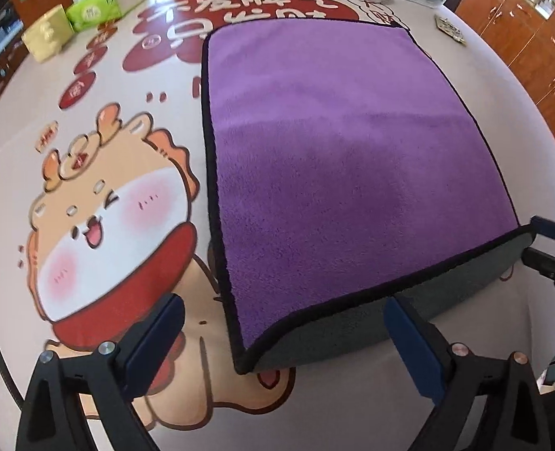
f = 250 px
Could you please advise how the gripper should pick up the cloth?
Gently pinch it by an edge or corner.
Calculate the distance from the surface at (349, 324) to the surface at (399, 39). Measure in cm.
About 35.7 cm.
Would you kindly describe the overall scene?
A purple cloth with a black border is spread on a pale surface decorated with a smiling cartoon character, and its near edge is turned over to show a grey underside. Dark gripper fingers reach in from the bottom and right of the view. A small yellow-green object sits near the top left, and wood-toned panels are visible at the top right.
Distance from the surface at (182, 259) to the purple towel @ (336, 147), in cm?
About 13.1 cm.
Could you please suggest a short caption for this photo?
A purple cloth with black edging lies on a cartoon-printed surface beneath a robot's gripper.
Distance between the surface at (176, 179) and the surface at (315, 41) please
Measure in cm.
About 20.9 cm.
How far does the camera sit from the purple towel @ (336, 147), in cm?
About 17.3 cm.
